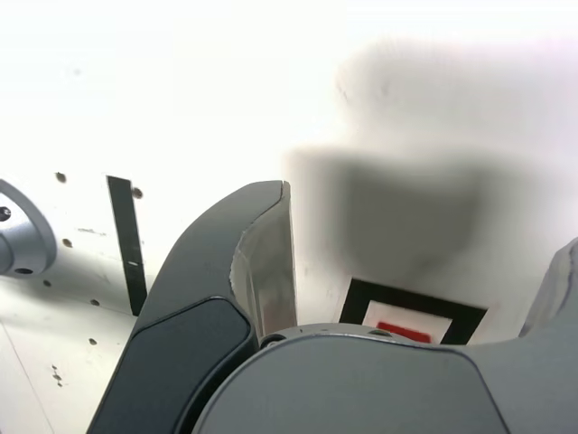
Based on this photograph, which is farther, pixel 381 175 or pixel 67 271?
pixel 67 271

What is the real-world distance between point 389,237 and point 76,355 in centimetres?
38.0

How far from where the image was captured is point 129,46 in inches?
8.09

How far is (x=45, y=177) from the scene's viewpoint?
0.27m

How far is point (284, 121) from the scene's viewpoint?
0.21 metres

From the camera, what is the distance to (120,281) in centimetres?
31.7

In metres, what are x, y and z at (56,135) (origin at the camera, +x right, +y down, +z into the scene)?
(-0.164, -0.059, 0.249)

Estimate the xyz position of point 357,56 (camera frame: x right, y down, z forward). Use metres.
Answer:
(0.037, -0.084, 0.183)

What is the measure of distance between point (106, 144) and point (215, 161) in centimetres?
8.1

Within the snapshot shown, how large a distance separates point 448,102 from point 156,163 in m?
0.19

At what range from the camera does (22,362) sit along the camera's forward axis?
437 millimetres

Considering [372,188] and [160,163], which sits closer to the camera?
[372,188]

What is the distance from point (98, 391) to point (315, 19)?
477mm

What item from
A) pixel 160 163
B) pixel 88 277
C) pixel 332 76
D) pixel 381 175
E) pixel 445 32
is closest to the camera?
pixel 445 32

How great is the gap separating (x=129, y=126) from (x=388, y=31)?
0.17 meters

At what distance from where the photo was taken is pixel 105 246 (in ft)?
0.97

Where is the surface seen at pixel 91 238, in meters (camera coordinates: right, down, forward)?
(-0.164, 0.017, 0.296)

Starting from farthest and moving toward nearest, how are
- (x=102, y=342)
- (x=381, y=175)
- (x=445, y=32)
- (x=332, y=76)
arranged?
(x=102, y=342) → (x=381, y=175) → (x=332, y=76) → (x=445, y=32)

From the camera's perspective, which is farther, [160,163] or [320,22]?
[160,163]

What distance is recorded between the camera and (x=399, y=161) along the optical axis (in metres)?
0.21

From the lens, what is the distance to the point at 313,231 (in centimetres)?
24.4

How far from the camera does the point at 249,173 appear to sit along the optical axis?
9.13 inches

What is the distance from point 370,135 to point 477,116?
0.183ft
